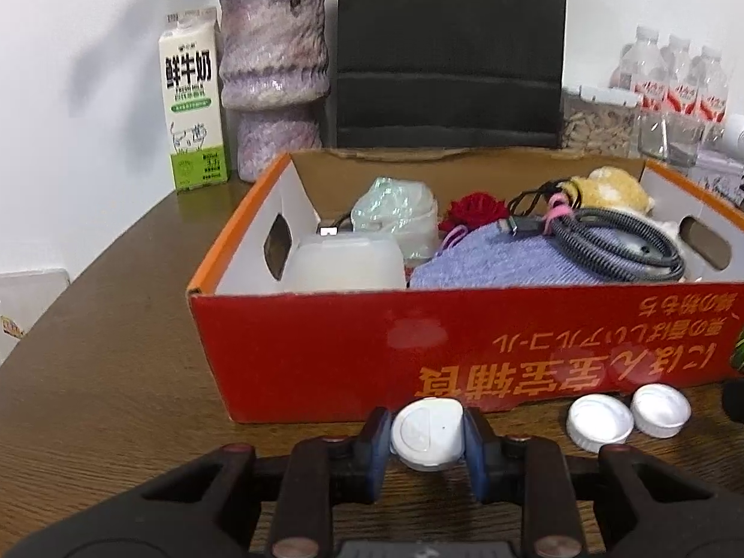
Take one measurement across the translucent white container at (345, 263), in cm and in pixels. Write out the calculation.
Actual size ≈ 6.7 cm
Opposite edges: (286, 263), (403, 260)
Apparent size = √((403 − 286)² + (263 − 260)²) = 117 px
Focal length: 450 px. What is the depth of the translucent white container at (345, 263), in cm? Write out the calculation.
Depth = focal length × actual size ÷ apparent size = 450 × 6.7 ÷ 117 = 25.8 cm
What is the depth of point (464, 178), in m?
0.370
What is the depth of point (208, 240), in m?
0.370
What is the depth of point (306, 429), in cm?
19.3
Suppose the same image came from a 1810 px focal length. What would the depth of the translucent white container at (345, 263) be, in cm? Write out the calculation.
Depth = focal length × actual size ÷ apparent size = 1810 × 6.7 ÷ 117 = 103.6 cm
